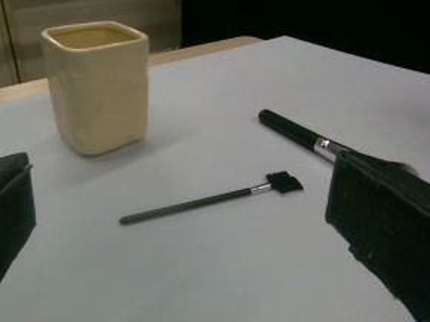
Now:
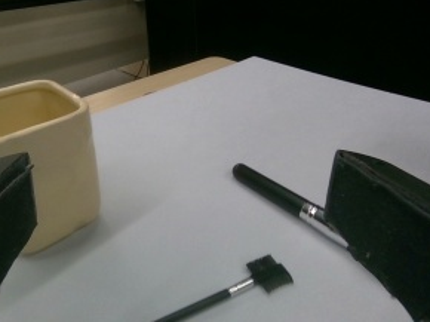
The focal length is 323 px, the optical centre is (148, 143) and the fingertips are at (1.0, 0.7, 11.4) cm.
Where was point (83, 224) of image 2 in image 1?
[134, 141]
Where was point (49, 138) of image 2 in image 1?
[119, 55]
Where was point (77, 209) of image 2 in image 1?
[130, 126]
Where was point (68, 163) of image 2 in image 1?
[129, 82]
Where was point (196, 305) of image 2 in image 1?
[224, 195]
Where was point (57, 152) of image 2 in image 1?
[123, 69]
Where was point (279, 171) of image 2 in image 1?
[299, 119]
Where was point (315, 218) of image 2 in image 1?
[326, 149]
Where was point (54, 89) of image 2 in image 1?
[118, 28]
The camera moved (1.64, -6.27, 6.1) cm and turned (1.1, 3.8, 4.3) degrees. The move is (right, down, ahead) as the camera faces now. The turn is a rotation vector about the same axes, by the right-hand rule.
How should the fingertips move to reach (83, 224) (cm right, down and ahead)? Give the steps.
Same point in image 1: (134, 141)
Lens distortion: small
With the camera's turn undone = (134, 141) rotated by (-1.1, -3.8, -4.3) degrees = (113, 149)
Parallax in y = 149 - 224 = -75 px
Pixels from centre = 149 - 143 = 6 px
Depth = (focal length · move down - pixels from centre · move ahead) / parallax = (323 · (-6.27) - 6 · 6.1) / (-75) = (-2025.21 - 36.6) / (-75) = -2061.81 / (-75) = 27.5 cm
Right of the camera = (x - centre x) · depth / focal length = (83 - 148) · 27.5 / 323 = -5.5 cm
Down from the camera = (y - centre y) · depth / focal length = (224 - 143) · 27.5 / 323 = 6.9 cm
From the fingertips = (right, down, depth) - fingertips = (-5.5, 6.9, 27.5) - (1.0, 0.7, 11.4) = (-6.5, 6.2, 16.1) cm
Between the fingers? no
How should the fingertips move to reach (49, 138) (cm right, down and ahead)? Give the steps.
Same point in image 1: (119, 55)
Lens distortion: small
With the camera's turn undone = (119, 55) rotated by (-1.1, -3.8, -4.3) degrees = (91, 64)
Parallax in y = 64 - 138 = -74 px
Pixels from centre = 64 - 143 = -79 px
Depth = (focal length · move down - pixels from centre · move ahead) / parallax = (323 · (-6.27) - (-79) · 6.1) / (-74) = (-2025.21 - (-481.9)) / (-74) = -1543.31 / (-74) = 20.9 cm
Right of the camera = (x - centre x) · depth / focal length = (49 - 148) · 20.9 / 323 = -6.4 cm
Down from the camera = (y - centre y) · depth / focal length = (138 - 143) · 20.9 / 323 = -0.3 cm
From the fingertips = (right, down, depth) - fingertips = (-6.4, -0.3, 20.9) - (1.0, 0.7, 11.4) = (-7.4, -1.0, 9.5) cm
Between the fingers? no
